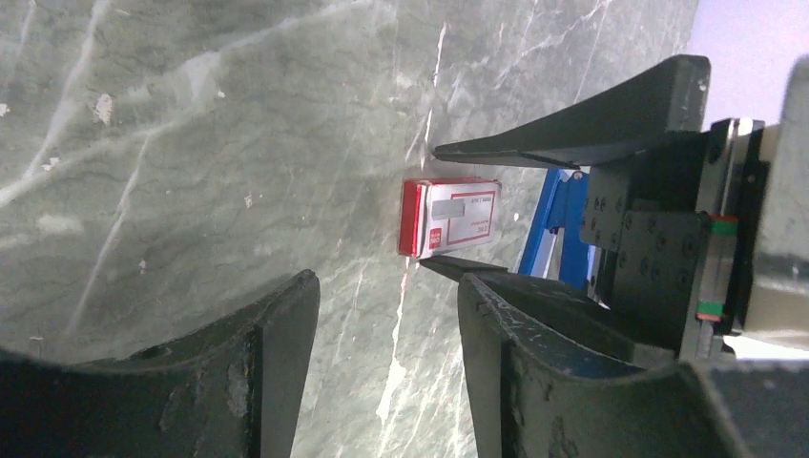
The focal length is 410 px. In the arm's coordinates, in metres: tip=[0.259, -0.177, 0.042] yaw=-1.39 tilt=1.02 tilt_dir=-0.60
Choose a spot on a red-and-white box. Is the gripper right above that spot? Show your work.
Red-and-white box: pixel (447, 204)
Where the gripper would land: (321, 258)
Offset right in the picture: about 0.072 m
Offset up in the picture: about 0.015 m
Picture right, in the arm's axes = (cos(yaw), sin(yaw)) = (cos(-1.39), sin(-1.39)) = (0.180, -0.984)
Picture up, in the arm's axes = (-sin(yaw), cos(yaw)) = (0.984, 0.180)
Move = offset right * picture right + offset up * picture up = 0.072 * (0.180, -0.984) + 0.015 * (0.984, 0.180) = (0.028, -0.068) m
Target = tip + move = (0.259, -0.177) + (0.028, -0.068) = (0.287, -0.245) m
Distance to move = sqrt(0.028^2 + (-0.068)^2) = 0.074 m
Lined up (within 0.02 m)? 0.074 >= 0.02, so no
